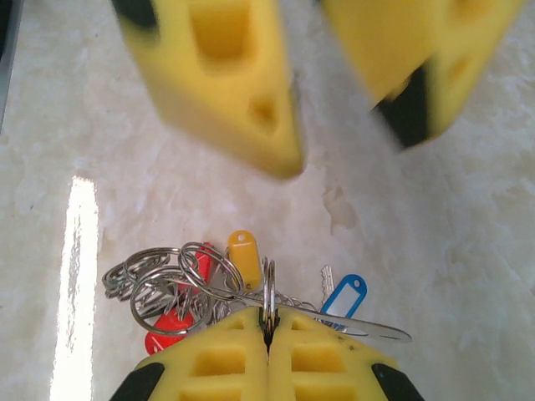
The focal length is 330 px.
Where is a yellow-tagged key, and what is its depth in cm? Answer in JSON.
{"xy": [242, 242], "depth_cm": 25.3}
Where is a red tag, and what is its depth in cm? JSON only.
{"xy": [156, 342], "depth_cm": 22.3}
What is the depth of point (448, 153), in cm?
32.3
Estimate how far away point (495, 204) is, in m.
0.311
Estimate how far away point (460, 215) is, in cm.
30.2
